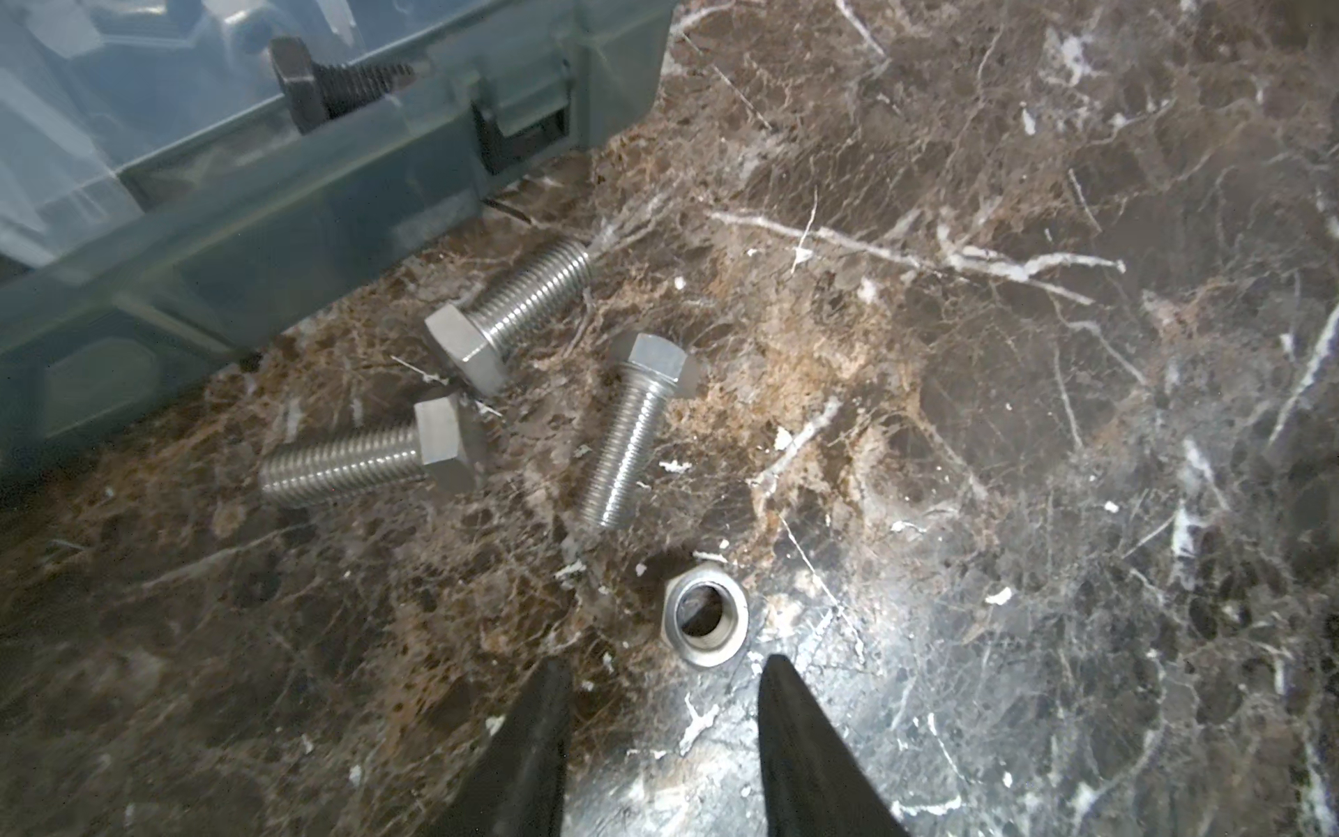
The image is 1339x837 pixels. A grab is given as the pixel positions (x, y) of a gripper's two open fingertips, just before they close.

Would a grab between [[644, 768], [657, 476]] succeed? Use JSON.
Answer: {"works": false, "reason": "slips"}

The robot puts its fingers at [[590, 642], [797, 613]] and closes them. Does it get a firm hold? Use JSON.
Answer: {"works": true}

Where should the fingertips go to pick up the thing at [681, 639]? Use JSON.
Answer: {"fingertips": [[651, 691], [738, 536]]}

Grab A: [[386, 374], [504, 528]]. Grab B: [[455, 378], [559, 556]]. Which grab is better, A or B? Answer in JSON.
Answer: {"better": "A", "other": "finger_hits_object"}

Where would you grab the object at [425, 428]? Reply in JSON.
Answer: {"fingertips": [[388, 368], [518, 527]]}

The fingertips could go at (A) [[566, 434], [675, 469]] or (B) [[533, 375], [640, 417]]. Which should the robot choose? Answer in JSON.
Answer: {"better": "A", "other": "finger_hits_object"}

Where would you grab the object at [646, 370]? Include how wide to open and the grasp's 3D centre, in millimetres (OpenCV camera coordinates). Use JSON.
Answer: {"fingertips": [[558, 423], [691, 457]], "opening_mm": 39, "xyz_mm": [-11, 7, 136]}

